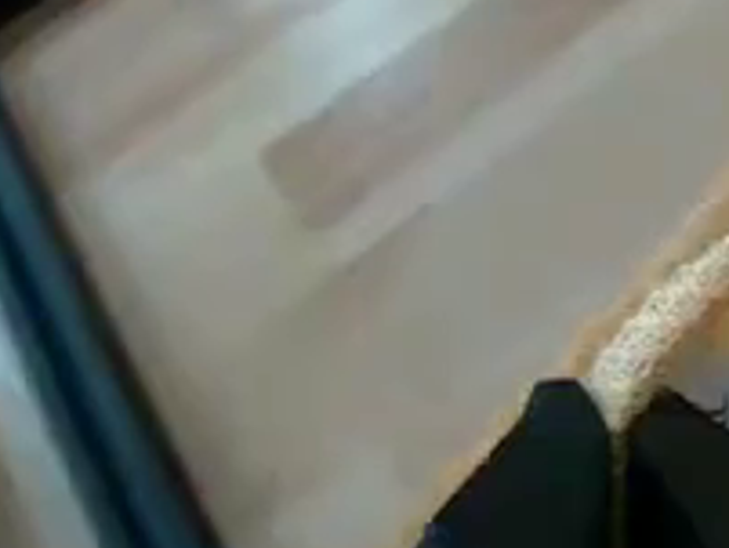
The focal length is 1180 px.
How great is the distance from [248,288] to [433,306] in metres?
0.053

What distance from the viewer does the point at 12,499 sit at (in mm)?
315

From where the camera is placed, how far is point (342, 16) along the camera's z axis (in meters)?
0.344

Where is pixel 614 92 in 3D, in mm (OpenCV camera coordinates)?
(66, -47, 300)

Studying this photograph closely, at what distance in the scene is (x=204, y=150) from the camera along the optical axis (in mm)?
343

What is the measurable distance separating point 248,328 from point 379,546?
0.230ft

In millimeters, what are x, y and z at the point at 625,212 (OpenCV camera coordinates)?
(65, -15, 285)

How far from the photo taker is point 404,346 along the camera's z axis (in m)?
0.295

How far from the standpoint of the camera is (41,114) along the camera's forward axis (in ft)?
1.222

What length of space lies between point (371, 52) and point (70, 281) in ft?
0.340

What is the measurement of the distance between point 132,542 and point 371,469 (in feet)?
0.194

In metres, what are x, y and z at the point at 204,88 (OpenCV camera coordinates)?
(-0.046, -0.055, 0.352)

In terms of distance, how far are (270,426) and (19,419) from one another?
0.234ft

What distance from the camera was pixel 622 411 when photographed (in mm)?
97

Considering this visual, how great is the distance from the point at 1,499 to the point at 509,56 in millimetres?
176

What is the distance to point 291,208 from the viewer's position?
324 mm

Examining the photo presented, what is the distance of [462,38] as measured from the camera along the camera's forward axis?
0.325 m

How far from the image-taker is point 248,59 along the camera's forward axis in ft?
1.151
